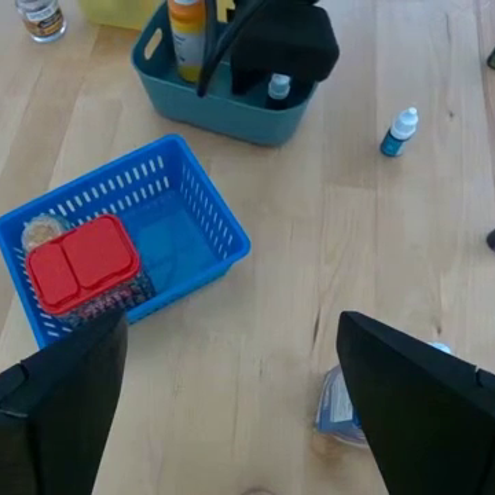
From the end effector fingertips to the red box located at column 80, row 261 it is 0.180 meters.
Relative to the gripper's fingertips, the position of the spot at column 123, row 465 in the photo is lower.
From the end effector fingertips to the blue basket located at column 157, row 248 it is 0.255 meters.
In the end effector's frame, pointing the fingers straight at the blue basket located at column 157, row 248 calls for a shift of 0.037 meters left and 0.065 meters down.
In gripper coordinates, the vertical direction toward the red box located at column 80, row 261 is down.
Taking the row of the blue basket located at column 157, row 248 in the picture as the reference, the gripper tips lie below it.
